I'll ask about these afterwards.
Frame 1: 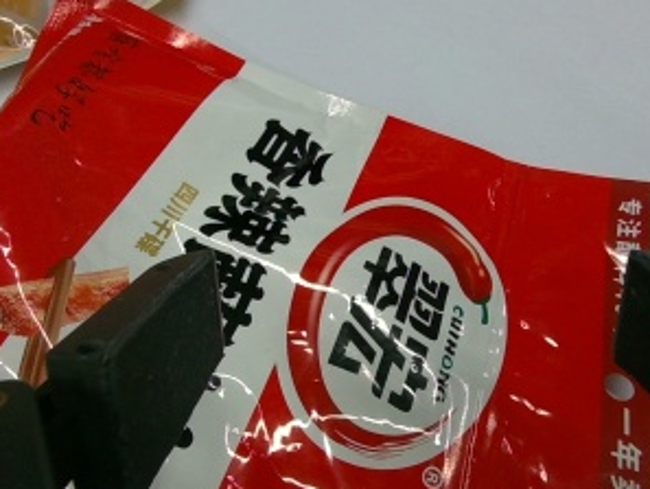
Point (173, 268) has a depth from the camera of 0.088 m.
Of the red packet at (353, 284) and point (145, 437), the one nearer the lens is point (145, 437).
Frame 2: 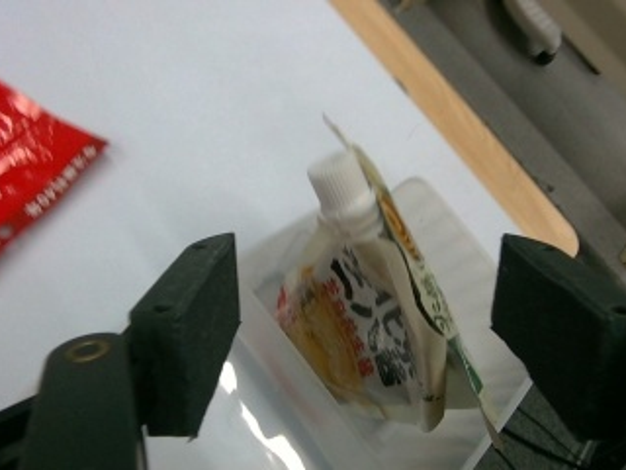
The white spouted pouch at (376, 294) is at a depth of 0.151 m.
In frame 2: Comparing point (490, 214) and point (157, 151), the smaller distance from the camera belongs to point (157, 151).
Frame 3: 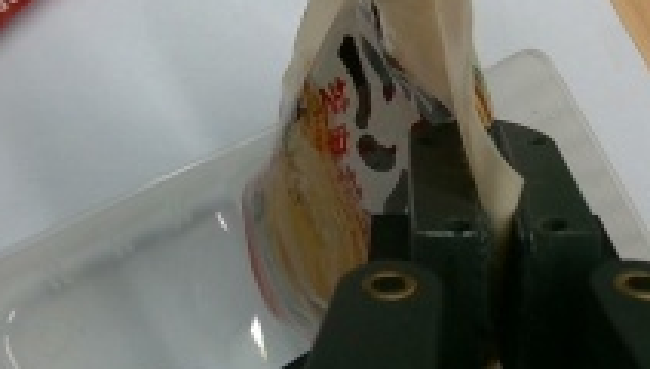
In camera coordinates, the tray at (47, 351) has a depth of 0.274 m.
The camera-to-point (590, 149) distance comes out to 0.257 m.
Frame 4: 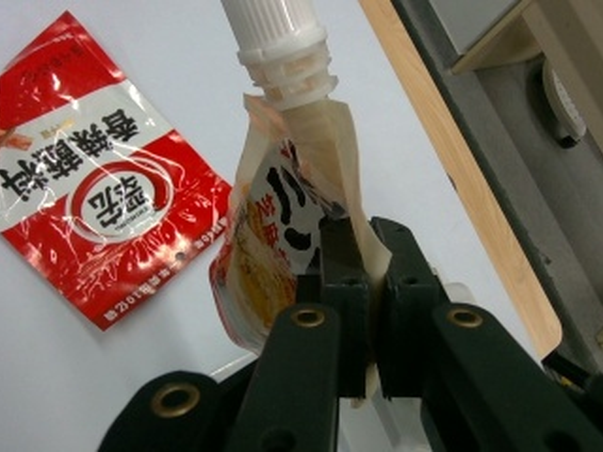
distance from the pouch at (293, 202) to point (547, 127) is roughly 1.965 m
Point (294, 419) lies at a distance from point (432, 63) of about 1.713 m.
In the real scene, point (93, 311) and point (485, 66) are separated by 1.792 m, point to point.
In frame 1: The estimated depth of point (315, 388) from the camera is 0.127 m.
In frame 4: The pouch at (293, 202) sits 0.125 m from the camera.
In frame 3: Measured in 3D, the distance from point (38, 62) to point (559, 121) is 0.217 m.
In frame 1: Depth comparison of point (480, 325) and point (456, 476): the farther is point (480, 325).
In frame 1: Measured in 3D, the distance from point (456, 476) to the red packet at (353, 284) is 0.058 m.
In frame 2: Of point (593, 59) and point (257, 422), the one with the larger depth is point (593, 59).
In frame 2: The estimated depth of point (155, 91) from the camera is 0.315 m.
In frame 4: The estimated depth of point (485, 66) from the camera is 1.656 m.
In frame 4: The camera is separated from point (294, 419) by 0.050 m.
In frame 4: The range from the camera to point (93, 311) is 0.298 m.
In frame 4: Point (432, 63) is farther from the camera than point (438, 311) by 1.478 m.
